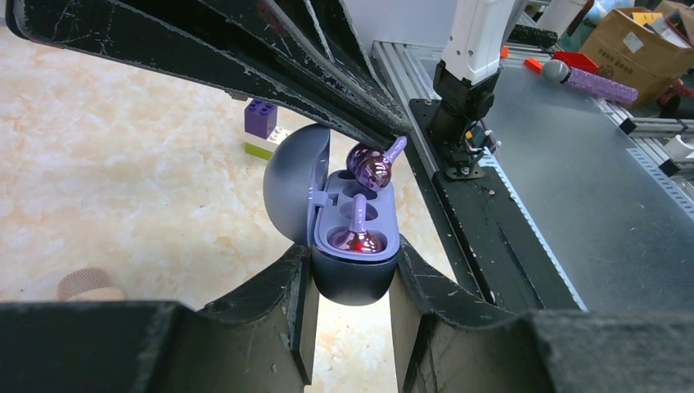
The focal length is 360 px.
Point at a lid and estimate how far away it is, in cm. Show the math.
Pixel: (295, 178)
Edges: (292, 240), (298, 130)
Apparent size = √((298 - 292)² + (240 - 130)²) = 110 px
True size ≈ 4.0 cm
Distance = focal length · true size / apparent size = 360 · 4.0 / 110 = 13.1 cm
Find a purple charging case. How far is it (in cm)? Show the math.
Pixel: (307, 196)
Edges: (286, 138), (389, 286)
Apparent size = √((389 - 286)² + (286 - 138)²) = 180 px
True size ≈ 6.4 cm
Distance = focal length · true size / apparent size = 360 · 6.4 / 180 = 12.8 cm
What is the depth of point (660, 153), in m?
0.74
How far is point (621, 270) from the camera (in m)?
0.51
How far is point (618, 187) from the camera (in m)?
0.63
